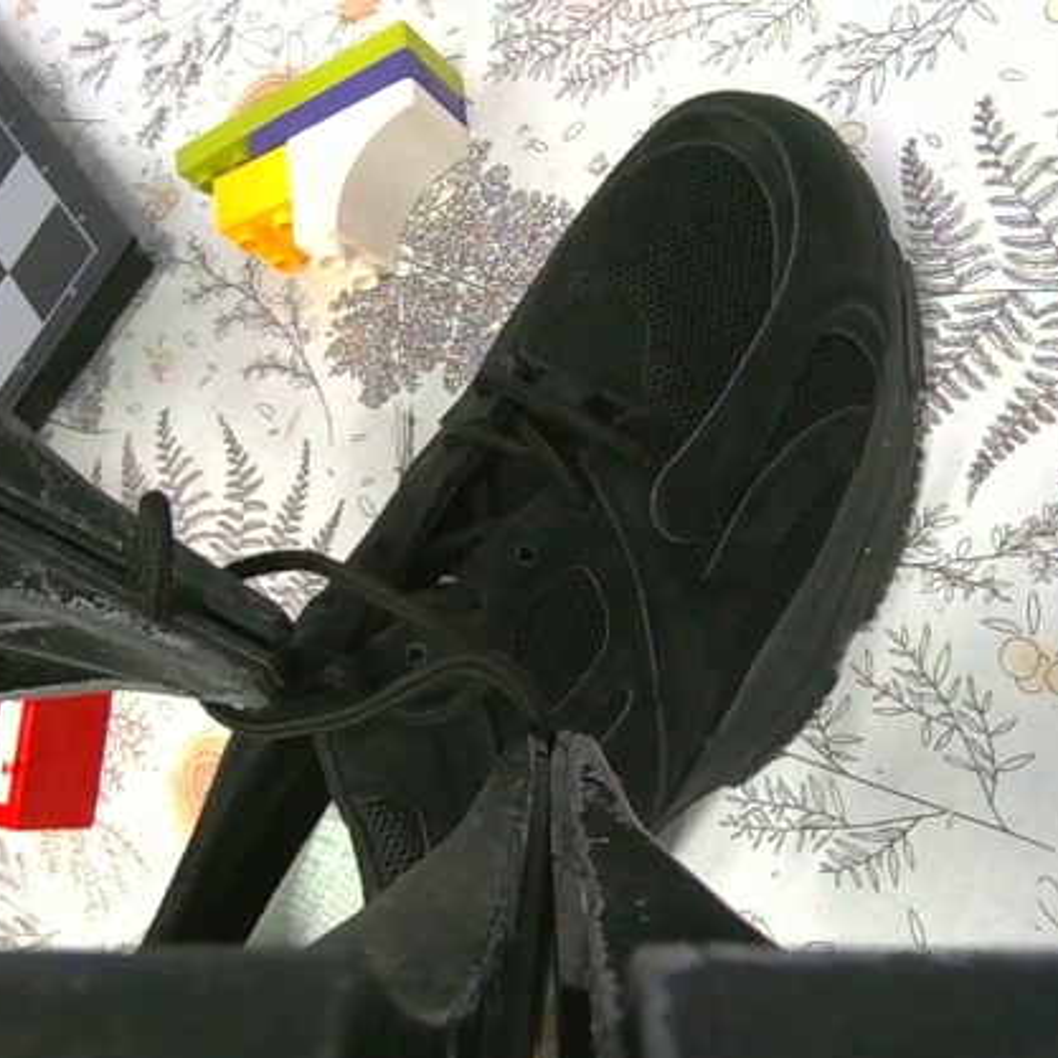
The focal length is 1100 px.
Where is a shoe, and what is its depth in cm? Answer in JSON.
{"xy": [612, 582], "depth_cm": 22.6}
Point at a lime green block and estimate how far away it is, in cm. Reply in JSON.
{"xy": [214, 150], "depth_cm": 35.9}
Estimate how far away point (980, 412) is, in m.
0.26
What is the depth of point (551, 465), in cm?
22.6
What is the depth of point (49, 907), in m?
0.40
